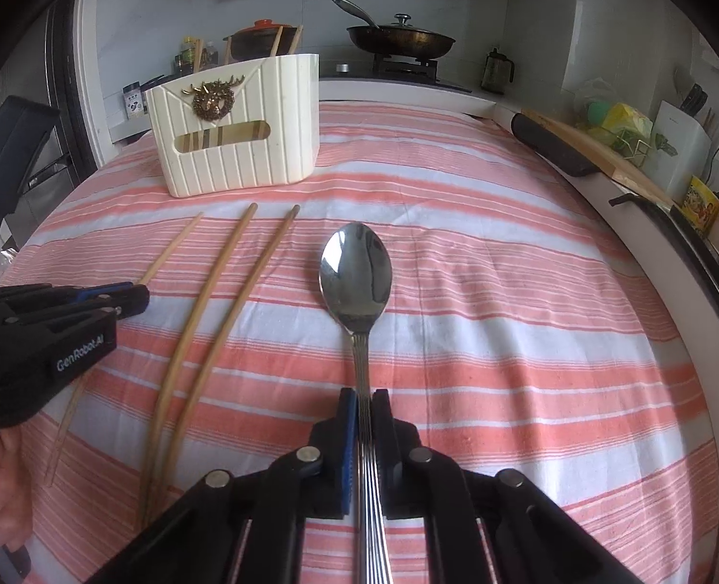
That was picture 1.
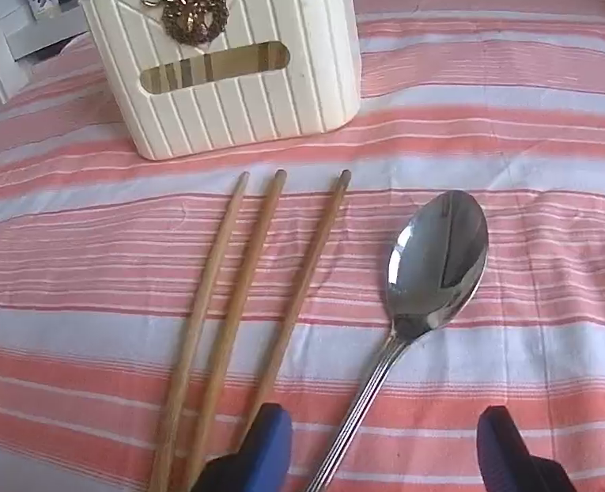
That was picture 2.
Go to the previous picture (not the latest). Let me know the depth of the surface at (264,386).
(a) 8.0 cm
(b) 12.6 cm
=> (b)
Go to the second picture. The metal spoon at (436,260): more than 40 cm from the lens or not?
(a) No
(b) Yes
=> (a)
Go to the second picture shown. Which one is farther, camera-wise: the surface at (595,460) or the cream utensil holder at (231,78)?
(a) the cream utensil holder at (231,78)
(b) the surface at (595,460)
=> (a)
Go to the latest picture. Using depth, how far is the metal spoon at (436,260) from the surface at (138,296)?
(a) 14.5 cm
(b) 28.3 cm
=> (a)
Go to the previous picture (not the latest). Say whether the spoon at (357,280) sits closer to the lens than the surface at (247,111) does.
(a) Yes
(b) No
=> (a)
